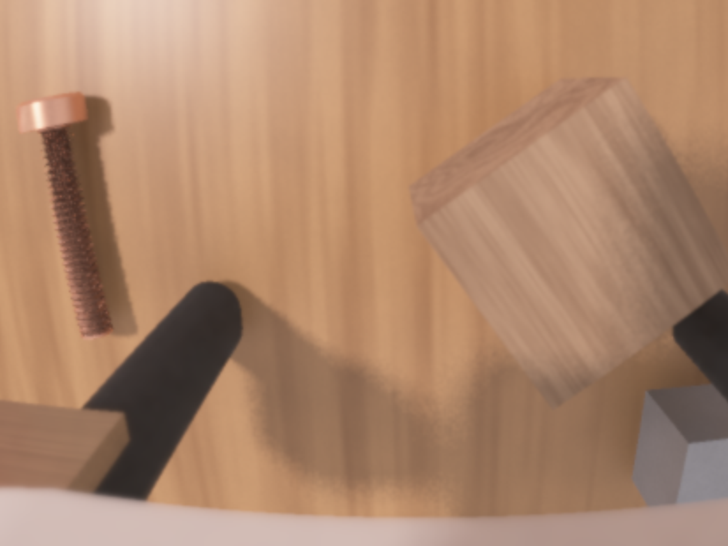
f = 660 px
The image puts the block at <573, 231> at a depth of 10 cm.
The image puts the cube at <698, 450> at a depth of 12 cm.
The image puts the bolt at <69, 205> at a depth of 13 cm.
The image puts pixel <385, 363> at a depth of 14 cm.
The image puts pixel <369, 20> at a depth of 12 cm.
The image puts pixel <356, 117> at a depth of 13 cm.
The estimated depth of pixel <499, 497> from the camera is 15 cm.
